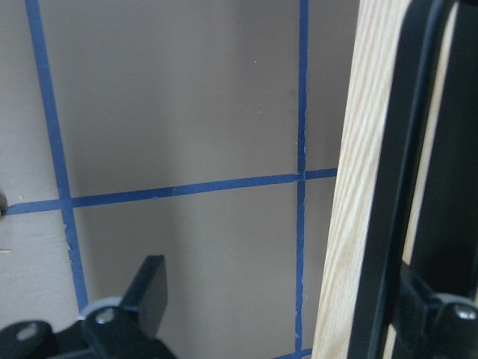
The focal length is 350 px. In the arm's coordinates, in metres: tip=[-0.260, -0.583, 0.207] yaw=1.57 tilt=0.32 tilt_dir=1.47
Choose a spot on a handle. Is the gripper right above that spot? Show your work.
Handle: at (403, 179)
Spot straight below the gripper: (196, 171)
Error right in the picture ≈ 0.032 m
Error up in the picture ≈ 0.046 m (measured in the arm's xy plane; from this camera angle, the point appears below the landing spot)
Picture right, in the arm's axes = (cos(yaw), sin(yaw)) = (cos(1.57), sin(1.57)) = (0.001, 1.000)
Picture up, in the arm's axes = (-sin(yaw), cos(yaw)) = (-1.000, 0.001)
Move = error right * picture right + error up * picture up = 0.032 * (0.001, 1.000) + 0.046 * (-1.000, 0.001) = (-0.046, 0.032) m
New position = tip + move = (-0.260, -0.583) + (-0.046, 0.032) = (-0.306, -0.551) m
Distance to move = sqrt((-0.046)^2 + 0.032^2) = 0.056 m
Lined up (within 0.02 m)? 0.056 >= 0.02, so no
